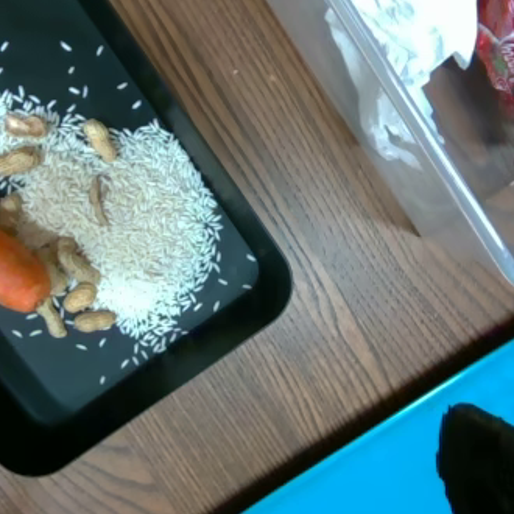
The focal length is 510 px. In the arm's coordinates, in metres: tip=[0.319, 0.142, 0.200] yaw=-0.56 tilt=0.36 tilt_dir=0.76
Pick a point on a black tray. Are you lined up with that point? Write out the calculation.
Black tray: at (35, 430)
Spot straight below the gripper: (167, 265)
Gap right in the picture ≈ -0.079 m
Gap up in the picture ≈ -0.102 m
Picture right, in the arm's axes = (cos(yaw), sin(yaw)) = (cos(-0.56), sin(-0.56)) = (0.847, -0.531)
Picture up, in the arm's axes = (-sin(yaw), cos(yaw)) = (0.531, 0.847)
Move = gap right × picture right + gap up × picture up = -0.079 × (0.847, -0.531) + (-0.102) × (0.531, 0.847) = (-0.121, -0.044) m
Goal = tip + move = (0.319, 0.142) + (-0.121, -0.044) = (0.198, 0.098) m
Distance to move = √((-0.121)² + (-0.044)²) = 0.129 m
Lined up (within 0.02 m)? 0.129 ≥ 0.02, so no
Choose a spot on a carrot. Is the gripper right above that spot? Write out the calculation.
Carrot: at (3, 268)
Spot straight below the gripper: (167, 265)
Gap right in the picture ≈ -0.085 m
Gap up in the picture ≈ 0.002 m
Picture right, in the arm's axes = (cos(yaw), sin(yaw)) = (cos(-0.56), sin(-0.56)) = (0.847, -0.531)
Picture up, in the arm's axes = (-sin(yaw), cos(yaw)) = (0.531, 0.847)
Move = gap right × picture right + gap up × picture up = -0.085 × (0.847, -0.531) + 0.002 × (0.531, 0.847) = (-0.071, 0.047) m
Goal = tip + move = (0.319, 0.142) + (-0.071, 0.047) = (0.248, 0.189) m
Distance to move = √((-0.071)² + 0.047²) = 0.085 m
Lined up (within 0.02 m)? 0.085 ≥ 0.02, so no
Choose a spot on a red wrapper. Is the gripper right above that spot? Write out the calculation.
Red wrapper: at (513, 53)
Spot straight below the gripper: (167, 265)
Gap right in the picture ≈ 0.172 m
Gap up in the picture ≈ 0.115 m
Picture right, in the arm's axes = (cos(yaw), sin(yaw)) = (cos(-0.56), sin(-0.56)) = (0.847, -0.531)
Picture up, in the arm's axes = (-sin(yaw), cos(yaw)) = (0.531, 0.847)
Move = gap right × picture right + gap up × picture up = 0.172 × (0.847, -0.531) + 0.115 × (0.531, 0.847) = (0.207, 0.006) m
Goal = tip + move = (0.319, 0.142) + (0.207, 0.006) = (0.526, 0.148) m
Distance to move = √(0.207² + 0.006²) = 0.207 m
Lined up (within 0.02 m)? 0.207 ≥ 0.02, so no
